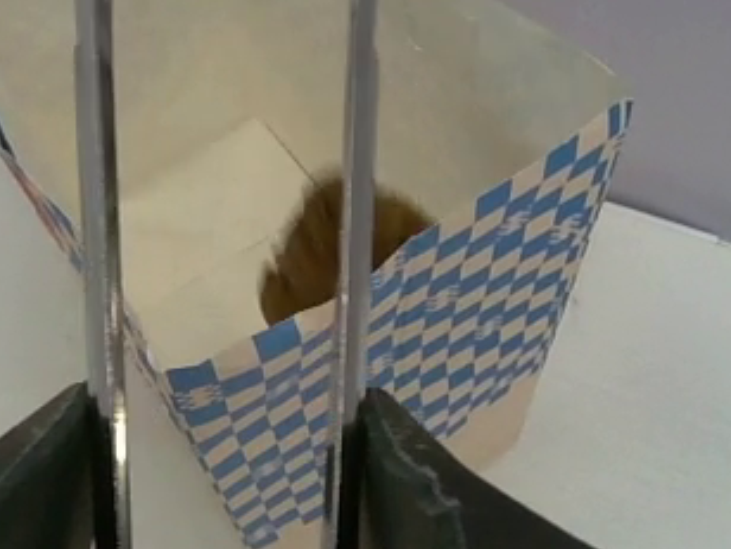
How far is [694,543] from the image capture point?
1.556 feet

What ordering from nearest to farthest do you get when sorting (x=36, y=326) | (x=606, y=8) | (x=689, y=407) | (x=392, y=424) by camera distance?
(x=392, y=424) < (x=606, y=8) < (x=689, y=407) < (x=36, y=326)

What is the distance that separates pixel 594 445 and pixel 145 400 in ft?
0.81

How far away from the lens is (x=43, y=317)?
55.0cm

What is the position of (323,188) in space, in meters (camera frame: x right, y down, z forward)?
(-0.025, -0.050, 0.553)

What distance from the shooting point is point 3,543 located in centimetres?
9.2

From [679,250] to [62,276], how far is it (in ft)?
1.21

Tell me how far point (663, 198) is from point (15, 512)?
0.51 m

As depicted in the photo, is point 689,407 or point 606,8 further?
point 689,407

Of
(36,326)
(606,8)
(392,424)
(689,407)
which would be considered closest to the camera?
(392,424)

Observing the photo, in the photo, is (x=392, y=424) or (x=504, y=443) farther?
(x=504, y=443)

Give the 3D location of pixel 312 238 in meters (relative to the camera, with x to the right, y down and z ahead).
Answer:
(-0.032, -0.020, 0.540)

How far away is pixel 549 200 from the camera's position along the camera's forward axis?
0.912 feet

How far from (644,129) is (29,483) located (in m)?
0.47

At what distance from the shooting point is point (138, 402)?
1.705 ft

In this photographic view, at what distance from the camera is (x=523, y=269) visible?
306mm

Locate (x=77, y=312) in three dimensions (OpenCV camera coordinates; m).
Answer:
(-0.175, 0.023, 0.550)

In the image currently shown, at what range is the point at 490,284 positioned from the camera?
30.0 cm

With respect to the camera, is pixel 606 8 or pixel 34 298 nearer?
pixel 606 8

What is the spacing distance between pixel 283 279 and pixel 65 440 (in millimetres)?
414

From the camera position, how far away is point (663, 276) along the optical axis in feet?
1.80

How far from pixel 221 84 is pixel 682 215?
0.28 m

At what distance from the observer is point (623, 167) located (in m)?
0.56
